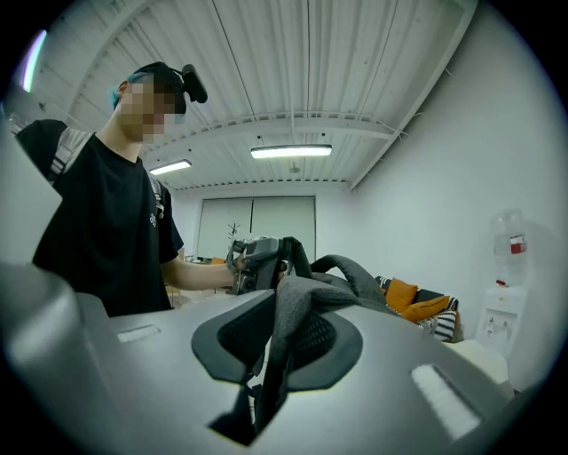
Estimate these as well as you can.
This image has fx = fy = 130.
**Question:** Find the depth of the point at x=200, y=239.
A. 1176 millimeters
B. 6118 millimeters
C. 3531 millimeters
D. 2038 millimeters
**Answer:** C

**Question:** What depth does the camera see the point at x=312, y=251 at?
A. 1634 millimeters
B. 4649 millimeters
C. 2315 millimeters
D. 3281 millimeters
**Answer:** D

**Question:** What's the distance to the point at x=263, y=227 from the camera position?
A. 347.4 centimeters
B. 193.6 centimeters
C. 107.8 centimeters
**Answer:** A

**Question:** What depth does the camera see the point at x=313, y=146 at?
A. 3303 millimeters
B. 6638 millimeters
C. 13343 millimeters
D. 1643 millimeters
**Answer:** D

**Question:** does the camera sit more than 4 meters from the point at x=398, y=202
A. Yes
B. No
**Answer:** B

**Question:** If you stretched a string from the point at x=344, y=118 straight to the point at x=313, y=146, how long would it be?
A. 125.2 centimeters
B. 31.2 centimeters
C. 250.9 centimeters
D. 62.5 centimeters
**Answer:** D

